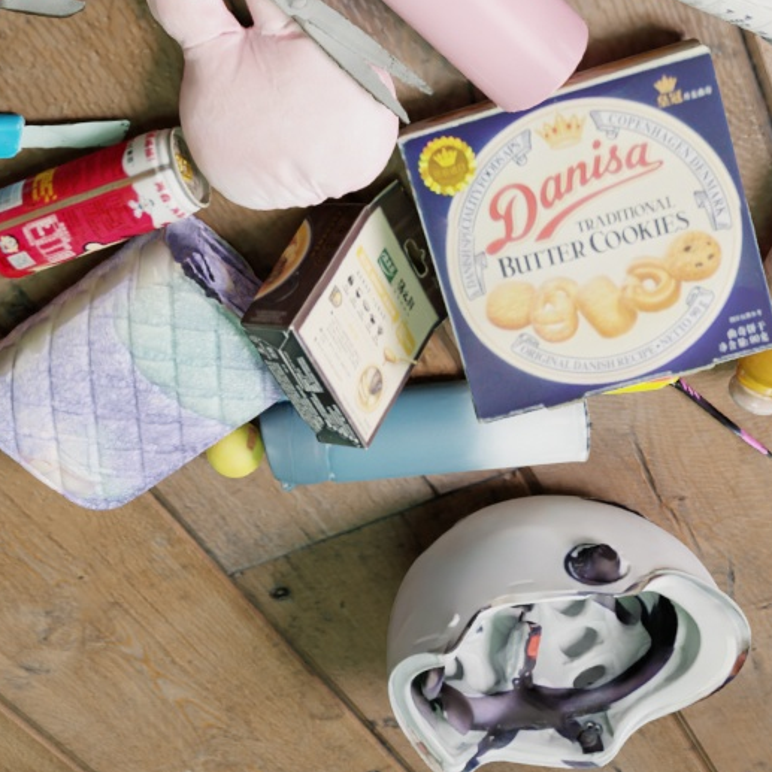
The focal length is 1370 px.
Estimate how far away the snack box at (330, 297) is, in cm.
84.0
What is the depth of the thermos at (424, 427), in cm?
93.2
